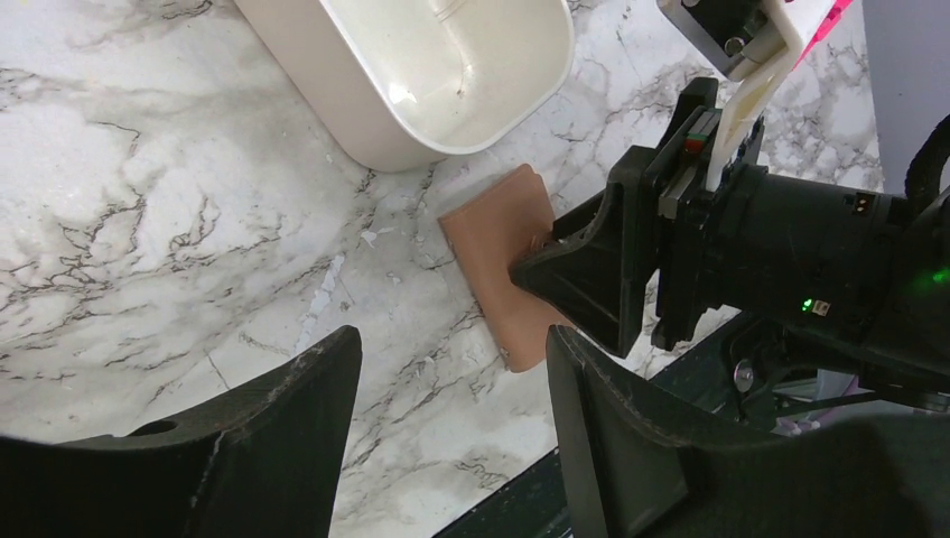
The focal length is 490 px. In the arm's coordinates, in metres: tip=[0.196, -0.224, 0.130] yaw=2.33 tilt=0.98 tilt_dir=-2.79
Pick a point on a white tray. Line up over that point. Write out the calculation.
White tray: at (420, 73)
Where the gripper would land: (345, 311)
Offset right in the picture ≈ 0.039 m
Offset up in the picture ≈ 0.128 m
Picture right, in the arm's axes = (cos(yaw), sin(yaw)) = (cos(2.33), sin(2.33)) = (-0.688, 0.725)
Picture up, in the arm's axes = (-sin(yaw), cos(yaw)) = (-0.725, -0.688)
Move = offset right * picture right + offset up * picture up = 0.039 * (-0.688, 0.725) + 0.128 * (-0.725, -0.688) = (-0.120, -0.060) m
New position = tip + move = (0.196, -0.224) + (-0.120, -0.060) = (0.076, -0.284) m
Length of the move = sqrt((-0.120)^2 + (-0.060)^2) = 0.134 m
Lined up before the move (within 0.02 m)? 0.134 >= 0.02, so no
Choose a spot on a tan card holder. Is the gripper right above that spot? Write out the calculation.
Tan card holder: at (500, 226)
Where the gripper would land: (345, 311)
Offset right in the picture ≈ 0.084 m
Offset up in the picture ≈ 0.045 m
Picture right, in the arm's axes = (cos(yaw), sin(yaw)) = (cos(2.33), sin(2.33)) = (-0.688, 0.725)
Picture up, in the arm's axes = (-sin(yaw), cos(yaw)) = (-0.725, -0.688)
Move = offset right * picture right + offset up * picture up = 0.084 * (-0.688, 0.725) + 0.045 * (-0.725, -0.688) = (-0.090, 0.030) m
New position = tip + move = (0.196, -0.224) + (-0.090, 0.030) = (0.106, -0.194) m
Length of the move = sqrt((-0.090)^2 + 0.030^2) = 0.095 m
Lined up (within 0.02 m)? 0.095 >= 0.02, so no
